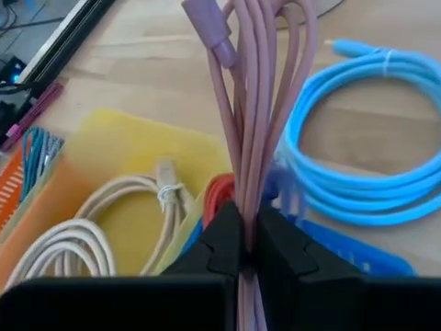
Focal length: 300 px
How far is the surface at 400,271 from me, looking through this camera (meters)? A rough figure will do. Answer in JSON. {"answer_m": 0.13}
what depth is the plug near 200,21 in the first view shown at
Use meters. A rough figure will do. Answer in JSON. {"answer_m": 0.09}
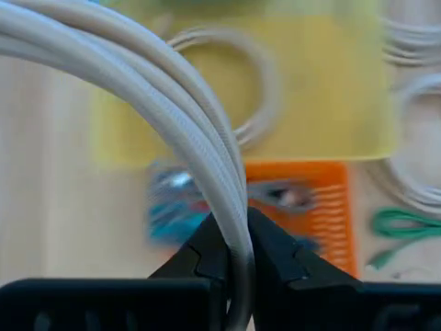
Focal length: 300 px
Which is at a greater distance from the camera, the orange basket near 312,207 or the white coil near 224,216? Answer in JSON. {"answer": "orange basket"}
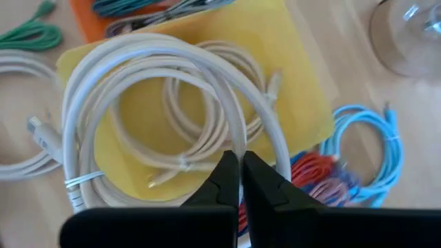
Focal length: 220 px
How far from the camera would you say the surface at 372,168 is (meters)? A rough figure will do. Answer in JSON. {"answer_m": 0.34}
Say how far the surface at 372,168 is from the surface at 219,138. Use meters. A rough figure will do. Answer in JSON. {"answer_m": 0.25}
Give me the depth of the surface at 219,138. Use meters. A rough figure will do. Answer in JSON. {"answer_m": 0.26}
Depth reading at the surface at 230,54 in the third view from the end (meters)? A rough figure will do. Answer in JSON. {"answer_m": 0.09}
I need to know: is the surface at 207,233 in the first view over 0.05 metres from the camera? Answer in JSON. {"answer": true}
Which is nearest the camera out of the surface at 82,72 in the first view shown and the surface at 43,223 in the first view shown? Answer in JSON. {"answer": "surface at 43,223 in the first view shown"}
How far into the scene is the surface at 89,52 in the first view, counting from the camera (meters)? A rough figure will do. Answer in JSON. {"answer_m": 0.55}
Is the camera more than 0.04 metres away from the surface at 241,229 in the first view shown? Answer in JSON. {"answer": true}
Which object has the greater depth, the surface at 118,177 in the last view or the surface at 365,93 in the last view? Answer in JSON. {"answer": "surface at 365,93 in the last view"}
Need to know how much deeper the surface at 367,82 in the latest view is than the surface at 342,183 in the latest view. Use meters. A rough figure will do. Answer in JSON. {"answer_m": 0.12}
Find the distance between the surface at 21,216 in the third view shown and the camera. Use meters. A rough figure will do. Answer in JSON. {"answer_m": 0.25}
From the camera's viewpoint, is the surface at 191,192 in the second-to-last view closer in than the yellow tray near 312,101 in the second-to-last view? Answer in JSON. {"answer": true}
